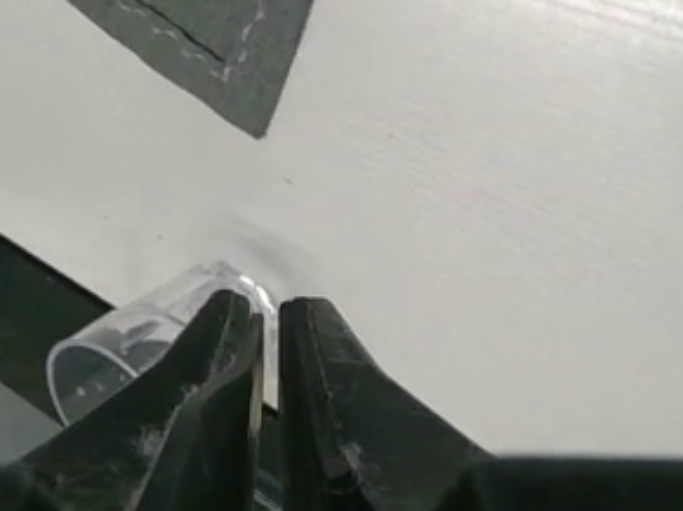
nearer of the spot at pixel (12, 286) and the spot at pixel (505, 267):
spot at pixel (505, 267)
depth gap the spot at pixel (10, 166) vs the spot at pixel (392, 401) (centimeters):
43.0
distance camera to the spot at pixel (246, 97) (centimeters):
39.4
